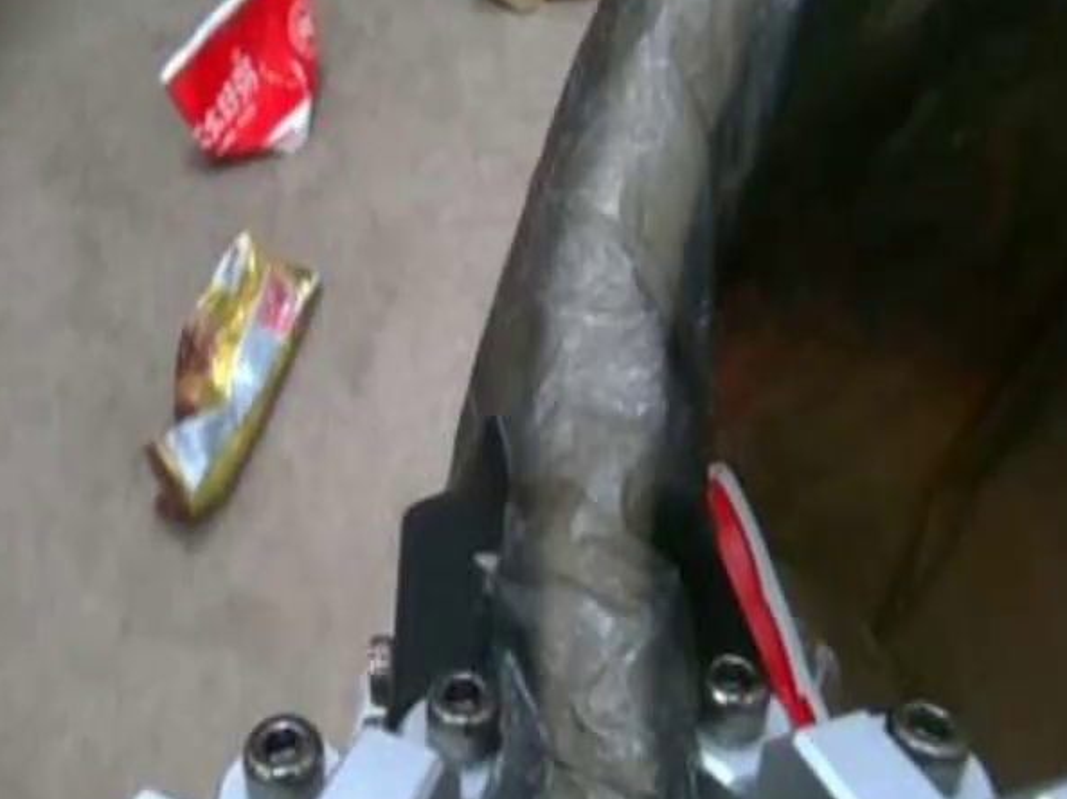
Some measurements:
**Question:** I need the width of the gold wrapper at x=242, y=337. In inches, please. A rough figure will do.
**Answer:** 3 inches

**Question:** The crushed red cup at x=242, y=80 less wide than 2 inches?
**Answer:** No

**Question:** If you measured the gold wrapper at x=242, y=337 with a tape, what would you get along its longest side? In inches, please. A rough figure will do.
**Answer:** 7 inches

